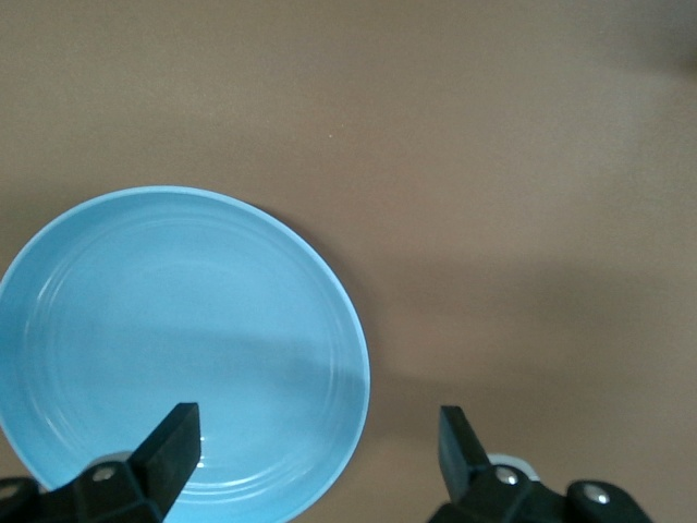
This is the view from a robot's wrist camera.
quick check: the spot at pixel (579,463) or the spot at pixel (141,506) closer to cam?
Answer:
the spot at pixel (141,506)
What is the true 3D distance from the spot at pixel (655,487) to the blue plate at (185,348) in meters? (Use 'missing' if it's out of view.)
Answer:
0.291 m
